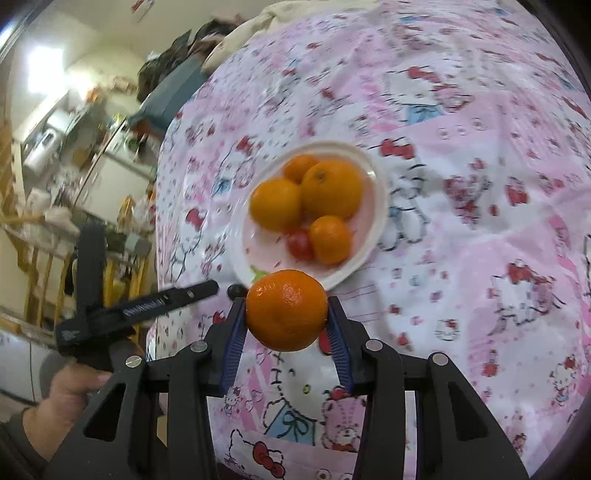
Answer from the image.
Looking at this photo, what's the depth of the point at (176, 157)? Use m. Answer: 0.472
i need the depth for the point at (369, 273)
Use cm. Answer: 18.5
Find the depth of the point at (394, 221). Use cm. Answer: 19.1
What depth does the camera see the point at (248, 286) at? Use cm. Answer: 23.5
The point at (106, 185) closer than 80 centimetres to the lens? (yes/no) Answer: No.
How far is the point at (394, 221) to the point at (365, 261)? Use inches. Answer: 2.0
